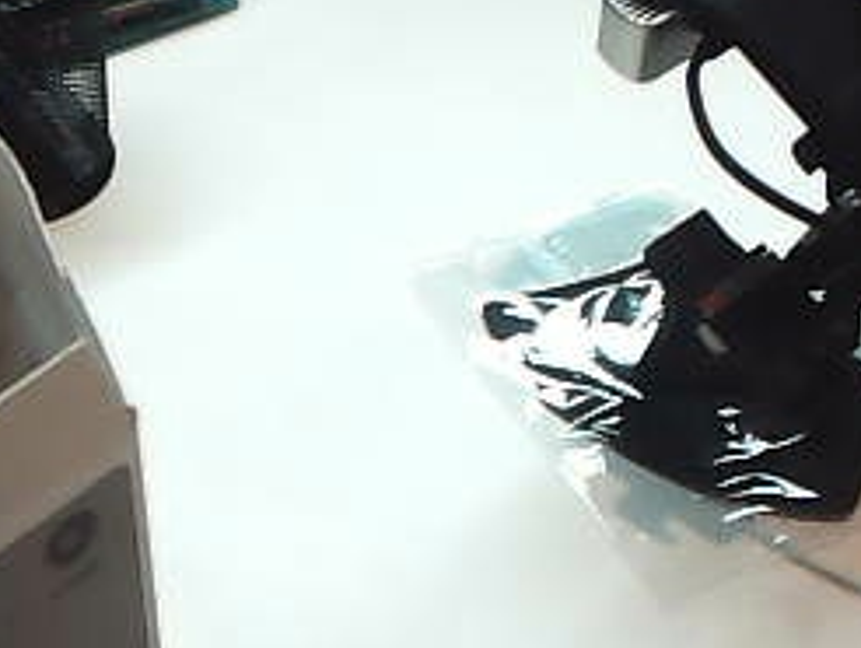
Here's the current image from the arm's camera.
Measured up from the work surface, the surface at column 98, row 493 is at 15.9 cm.
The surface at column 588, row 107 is 0.0 cm above the work surface.
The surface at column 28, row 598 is 14.6 cm above the work surface.
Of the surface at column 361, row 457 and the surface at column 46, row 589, the surface at column 46, row 589 is higher.
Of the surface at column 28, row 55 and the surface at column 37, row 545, the surface at column 37, row 545 is higher.
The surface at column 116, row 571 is 13.8 cm above the work surface.
